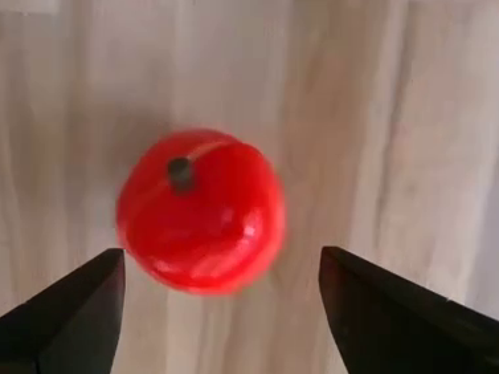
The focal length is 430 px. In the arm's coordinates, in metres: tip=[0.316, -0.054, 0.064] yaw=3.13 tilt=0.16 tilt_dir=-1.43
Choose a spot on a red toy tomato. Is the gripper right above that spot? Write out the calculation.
Red toy tomato: pixel (200, 203)
Going straight down, the gripper lands at: (222, 239)
Offset right in the image ≈ -0.007 m
Offset up in the image ≈ 0.011 m
Image right, in the arm's axes = (cos(yaw), sin(yaw)) = (cos(3.13), sin(3.13)) = (-1.000, 0.012)
Image up, in the arm's axes = (-sin(yaw), cos(yaw)) = (-0.012, -1.000)
Move = offset right · image right + offset up · image up = -0.007 · (-1.000, 0.012) + 0.011 · (-0.012, -1.000) = (0.007, -0.011) m
Target = tip + move = (0.316, -0.054) + (0.007, -0.011) = (0.323, -0.065) m
Distance to move = √(0.007² + (-0.011)²) = 0.013 m
Lined up (within 0.02 m)? 0.013 < 0.02, so yes
